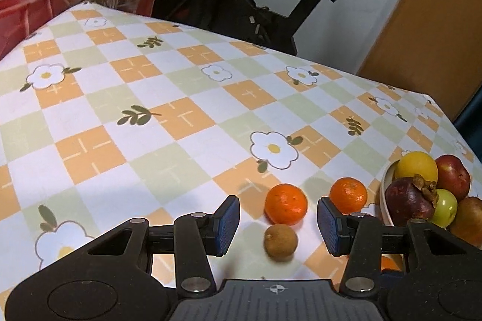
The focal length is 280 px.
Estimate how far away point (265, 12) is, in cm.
84.6
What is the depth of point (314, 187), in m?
0.28
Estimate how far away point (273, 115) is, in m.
0.34
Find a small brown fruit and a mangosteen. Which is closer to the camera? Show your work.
Small brown fruit: pixel (281, 242), depth: about 19.7 cm
Mangosteen: pixel (410, 201), depth: about 23.8 cm
Compare the depths: 19.7 < 23.8
Answer: small brown fruit
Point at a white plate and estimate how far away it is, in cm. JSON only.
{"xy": [383, 186], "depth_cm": 28.1}
